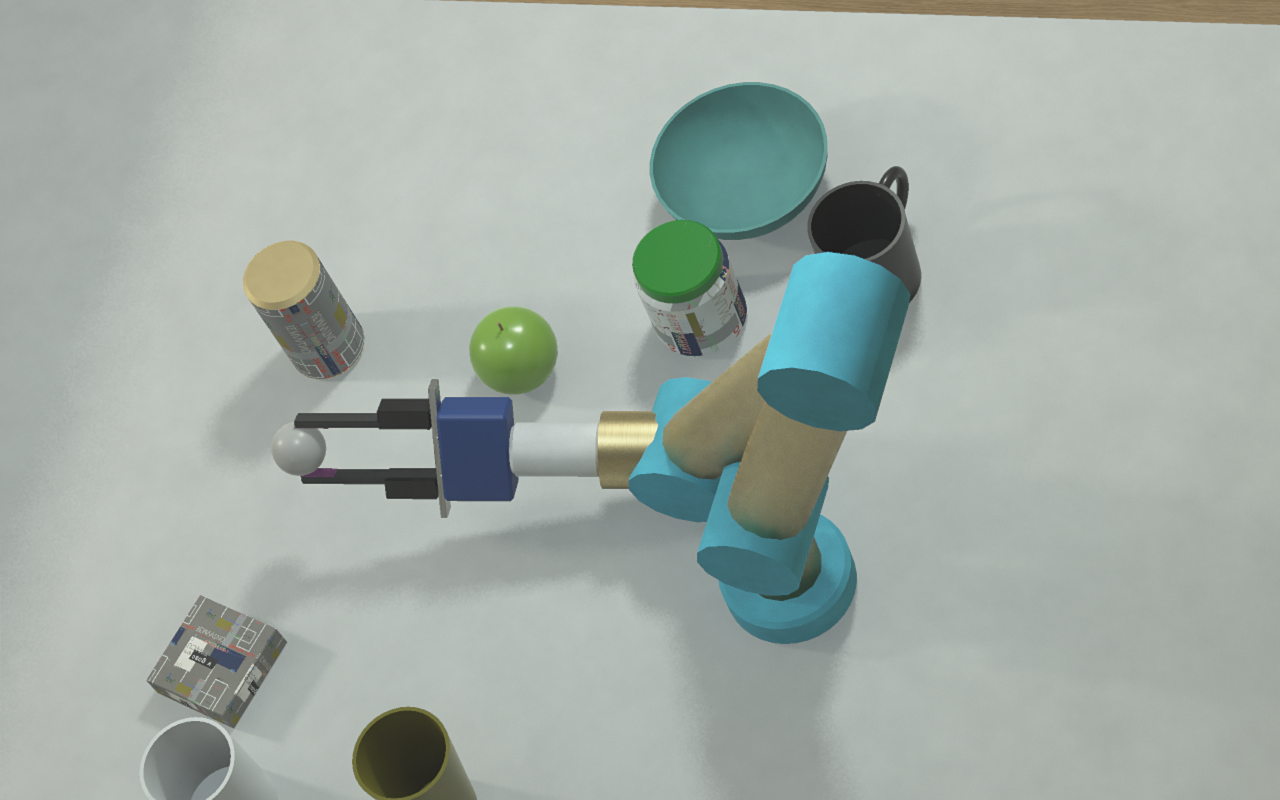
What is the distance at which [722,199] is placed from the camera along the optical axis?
2274 millimetres

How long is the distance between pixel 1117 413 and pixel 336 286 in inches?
25.50

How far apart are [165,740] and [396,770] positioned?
17.9 centimetres

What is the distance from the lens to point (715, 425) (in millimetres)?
1913

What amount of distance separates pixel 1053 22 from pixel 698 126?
31.3 cm

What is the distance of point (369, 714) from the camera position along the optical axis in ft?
6.941

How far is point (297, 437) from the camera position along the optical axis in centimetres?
211.5

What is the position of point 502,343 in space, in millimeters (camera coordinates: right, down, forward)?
(-111, -46, 2180)

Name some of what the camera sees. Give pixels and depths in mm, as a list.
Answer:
- bowl (740,159): 2290 mm
- box (217,661): 2141 mm

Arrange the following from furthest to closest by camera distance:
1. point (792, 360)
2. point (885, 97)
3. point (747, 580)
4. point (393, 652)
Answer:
point (885, 97) → point (393, 652) → point (747, 580) → point (792, 360)

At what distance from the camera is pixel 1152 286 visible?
2.138 metres

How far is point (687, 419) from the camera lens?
198.4cm

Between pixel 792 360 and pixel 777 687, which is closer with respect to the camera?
pixel 792 360

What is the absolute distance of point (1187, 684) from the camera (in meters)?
1.967

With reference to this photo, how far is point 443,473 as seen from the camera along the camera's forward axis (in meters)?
2.112

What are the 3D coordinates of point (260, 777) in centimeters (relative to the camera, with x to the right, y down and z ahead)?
(-29.0, 28.9, 206.8)

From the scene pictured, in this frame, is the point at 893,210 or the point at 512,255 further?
the point at 512,255

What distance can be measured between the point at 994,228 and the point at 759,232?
0.191m
